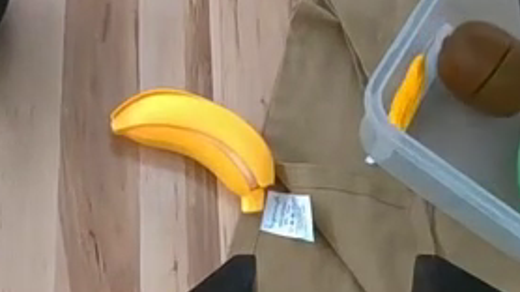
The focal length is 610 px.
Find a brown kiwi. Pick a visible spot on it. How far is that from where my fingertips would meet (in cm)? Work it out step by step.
Where the fingertips would meet: at (346, 287), depth ≈ 11.0 cm
Brown kiwi: at (487, 66), depth ≈ 38.5 cm
Ahead = object depth - fingertip depth = 38.5 - 11.0 = 27.5 cm
Right of the fingertips ≈ 11.5 cm
Down from the fingertips ≈ -9.2 cm
Distance = √(ahead² + right² + down²) = √(27.5² + 11.5² + (-9.2)²) = 31.2 cm
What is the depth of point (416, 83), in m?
0.39
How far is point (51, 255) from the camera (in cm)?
32.1
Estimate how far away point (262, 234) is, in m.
0.35
